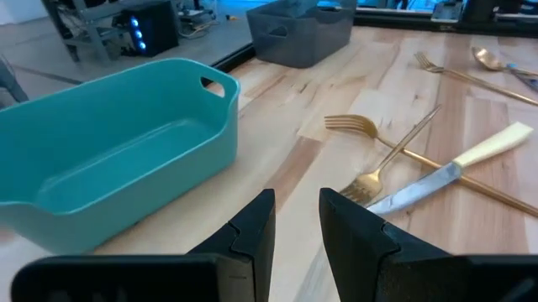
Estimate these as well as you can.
L/R offset to the thin fork at x=429, y=66 from the tips? Report lengths in cm. Return JSON. Use signs: + is right.
=> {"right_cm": 24.3}
How much lateral travel brings the tool tip in line with the handle at x=514, y=134? Report lengths in cm. Return JSON. Use signs: + is right.
=> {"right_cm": 23.4}
image from the wrist: is it up or down to get on the thin fork at x=429, y=66
Return JSON.
=> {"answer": "up"}
